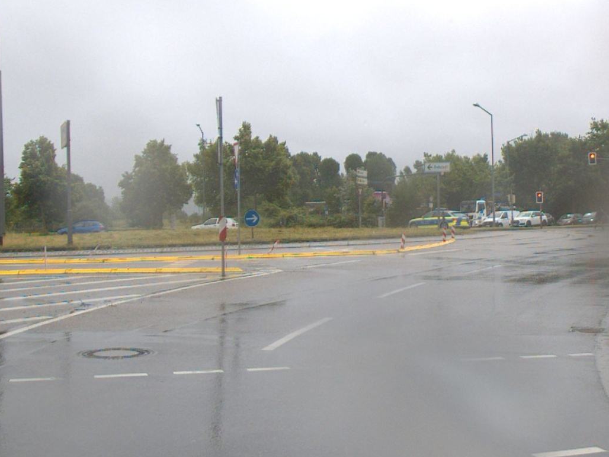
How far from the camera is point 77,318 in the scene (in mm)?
13699

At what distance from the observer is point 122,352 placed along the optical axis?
10.2m

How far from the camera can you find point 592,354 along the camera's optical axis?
32.8ft

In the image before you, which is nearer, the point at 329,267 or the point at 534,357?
the point at 534,357

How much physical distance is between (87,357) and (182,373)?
4.75 ft

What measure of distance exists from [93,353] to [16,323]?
10.5 feet

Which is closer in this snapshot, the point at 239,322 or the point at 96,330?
the point at 96,330

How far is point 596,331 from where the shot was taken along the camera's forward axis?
39.2ft

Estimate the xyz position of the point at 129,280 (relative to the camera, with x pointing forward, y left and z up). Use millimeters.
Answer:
(20314, 3628, -1019)

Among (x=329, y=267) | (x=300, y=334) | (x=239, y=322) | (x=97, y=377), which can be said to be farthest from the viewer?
(x=329, y=267)

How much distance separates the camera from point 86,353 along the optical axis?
1017cm

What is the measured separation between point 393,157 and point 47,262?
2229 centimetres

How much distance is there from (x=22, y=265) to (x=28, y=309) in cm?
1164

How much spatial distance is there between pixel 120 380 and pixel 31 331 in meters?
4.10

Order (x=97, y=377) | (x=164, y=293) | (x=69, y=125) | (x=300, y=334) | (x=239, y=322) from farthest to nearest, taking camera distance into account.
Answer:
(x=69, y=125)
(x=239, y=322)
(x=164, y=293)
(x=300, y=334)
(x=97, y=377)

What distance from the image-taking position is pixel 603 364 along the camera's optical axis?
938 centimetres

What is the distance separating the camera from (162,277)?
21.0 metres

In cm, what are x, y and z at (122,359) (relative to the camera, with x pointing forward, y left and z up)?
(994, 183, -126)

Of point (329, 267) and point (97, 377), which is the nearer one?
point (97, 377)

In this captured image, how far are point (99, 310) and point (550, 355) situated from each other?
715 centimetres

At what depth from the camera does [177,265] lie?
80.2 ft

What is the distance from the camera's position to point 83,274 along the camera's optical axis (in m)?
22.0

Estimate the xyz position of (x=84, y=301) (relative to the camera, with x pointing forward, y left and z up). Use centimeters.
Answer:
(1562, 349, -110)
